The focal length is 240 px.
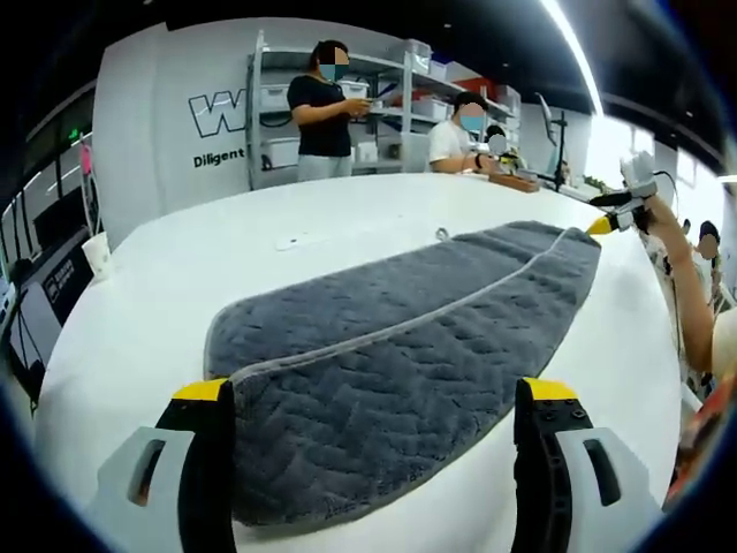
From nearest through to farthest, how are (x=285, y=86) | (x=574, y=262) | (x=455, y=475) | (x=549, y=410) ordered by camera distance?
(x=549, y=410)
(x=455, y=475)
(x=574, y=262)
(x=285, y=86)

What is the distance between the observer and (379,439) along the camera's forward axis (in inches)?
4.51

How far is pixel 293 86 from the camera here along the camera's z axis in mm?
1002

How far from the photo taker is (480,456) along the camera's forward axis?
0.350 ft

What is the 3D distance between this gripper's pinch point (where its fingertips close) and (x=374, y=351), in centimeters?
5.3

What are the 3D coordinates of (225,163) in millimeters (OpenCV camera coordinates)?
(-1468, -1112, 1898)

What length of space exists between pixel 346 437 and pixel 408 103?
2.733 metres

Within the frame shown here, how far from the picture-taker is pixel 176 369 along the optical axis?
0.486 ft

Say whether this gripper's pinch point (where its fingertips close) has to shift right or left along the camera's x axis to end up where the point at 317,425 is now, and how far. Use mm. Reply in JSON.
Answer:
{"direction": "left", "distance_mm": 31}

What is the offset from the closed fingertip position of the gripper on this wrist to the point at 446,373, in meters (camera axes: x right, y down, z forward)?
(0.053, 0.018, 0.032)

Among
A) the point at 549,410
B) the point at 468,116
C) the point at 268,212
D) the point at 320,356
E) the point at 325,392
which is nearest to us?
the point at 549,410

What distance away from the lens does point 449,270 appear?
0.976ft

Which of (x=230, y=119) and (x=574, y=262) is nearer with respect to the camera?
(x=574, y=262)

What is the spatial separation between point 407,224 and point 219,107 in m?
2.452

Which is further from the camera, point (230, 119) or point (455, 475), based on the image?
point (230, 119)

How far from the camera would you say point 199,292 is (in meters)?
0.248

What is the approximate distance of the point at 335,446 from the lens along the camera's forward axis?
0.110 metres

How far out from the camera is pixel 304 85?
3.272ft

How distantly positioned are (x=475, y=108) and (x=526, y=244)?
4.462 ft

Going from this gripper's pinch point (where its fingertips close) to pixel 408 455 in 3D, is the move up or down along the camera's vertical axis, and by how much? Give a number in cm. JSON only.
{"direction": "down", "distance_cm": 4.6}

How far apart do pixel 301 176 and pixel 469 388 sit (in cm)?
138.8

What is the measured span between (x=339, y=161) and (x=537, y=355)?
55.31 inches

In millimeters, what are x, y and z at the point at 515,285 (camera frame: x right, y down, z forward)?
(174, 11, 266)

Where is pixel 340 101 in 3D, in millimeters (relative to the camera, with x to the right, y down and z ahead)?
(-197, -1013, 1156)

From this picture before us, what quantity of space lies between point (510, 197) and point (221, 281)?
97.8 centimetres

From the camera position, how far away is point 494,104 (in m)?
2.842

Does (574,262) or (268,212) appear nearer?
(574,262)
